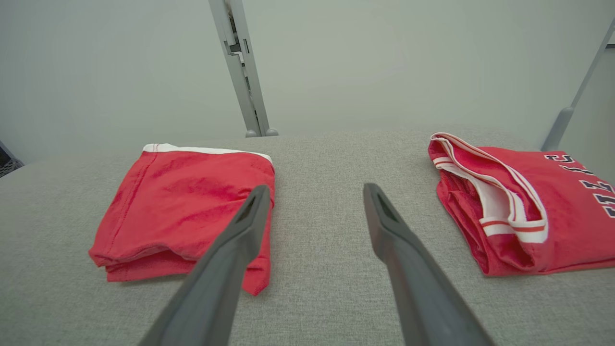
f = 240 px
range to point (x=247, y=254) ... 8.0 cm
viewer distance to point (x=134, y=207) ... 23.4 cm
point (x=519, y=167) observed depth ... 26.0 cm
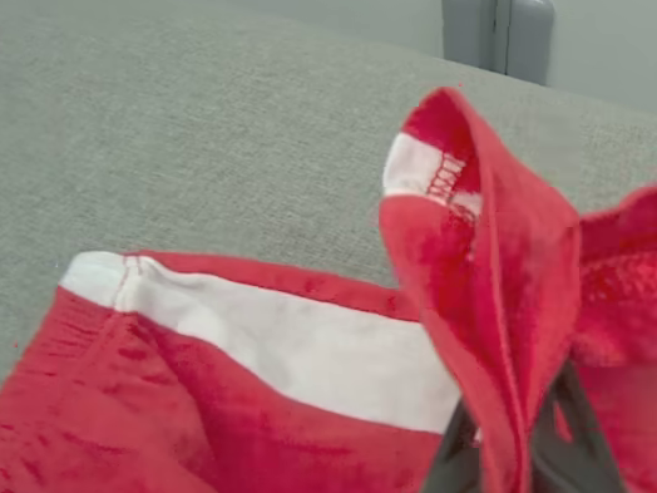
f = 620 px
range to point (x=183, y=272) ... 22.4 cm
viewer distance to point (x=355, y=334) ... 19.6 cm
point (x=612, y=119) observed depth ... 29.2 cm
